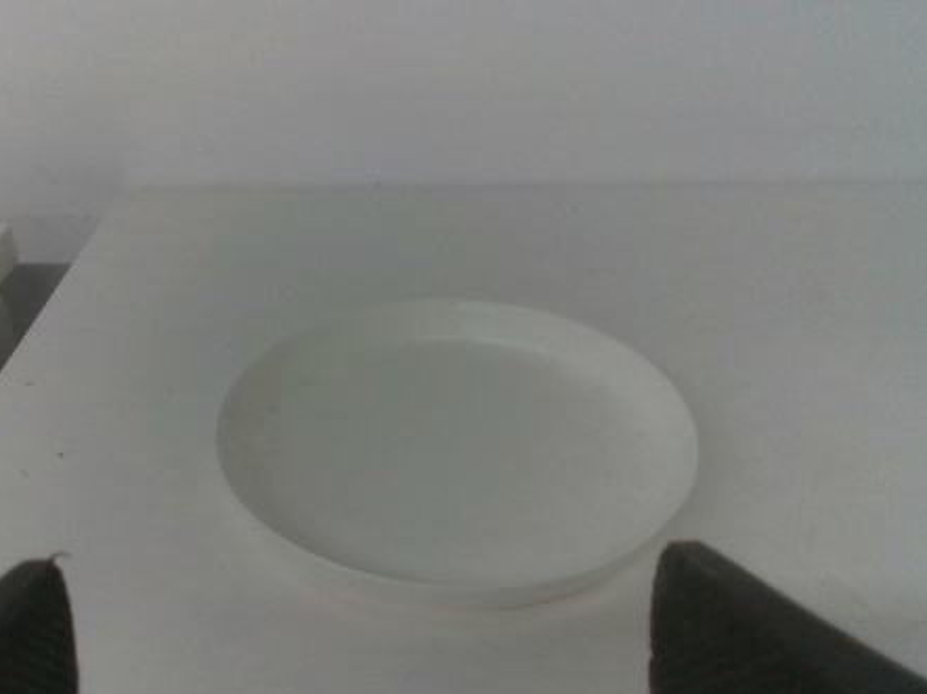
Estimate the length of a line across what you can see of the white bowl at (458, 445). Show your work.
True size: about 18.4 cm
Edges: (238, 380), (679, 508)
Apparent size = sqrt((679 - 238)^2 + (508 - 380)^2) = 459 px
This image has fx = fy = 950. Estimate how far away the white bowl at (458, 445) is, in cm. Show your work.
Depth = focal length * true size / apparent size = 950 * 18.4 / 459 = 38.1 cm
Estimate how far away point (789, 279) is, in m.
0.491
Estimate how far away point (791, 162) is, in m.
0.586
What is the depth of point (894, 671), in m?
0.085
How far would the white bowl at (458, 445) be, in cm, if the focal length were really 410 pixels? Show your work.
Depth = focal length * true size / apparent size = 410 * 18.4 / 459 = 16.4 cm
